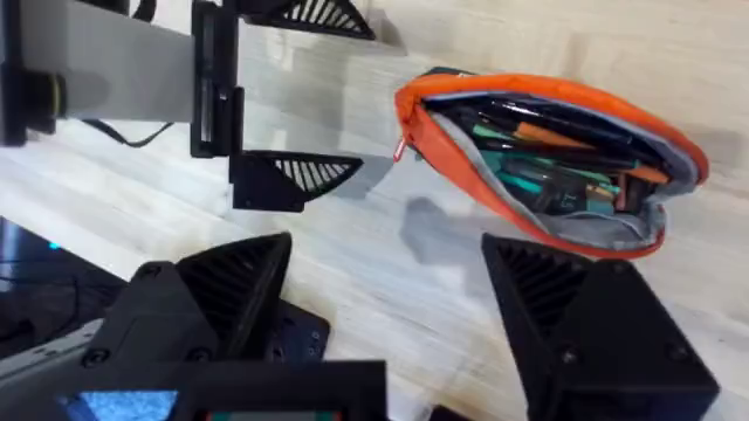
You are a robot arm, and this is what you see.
Estimate how far from the lens the bag located at (550, 152) is. Answer in cm.
33.1

For my lab report, what is the width of the bag located at (550, 152)? Answer in cm.
9.9

How long do you think the bag located at (550, 152) is? Answer in cm.
21.0

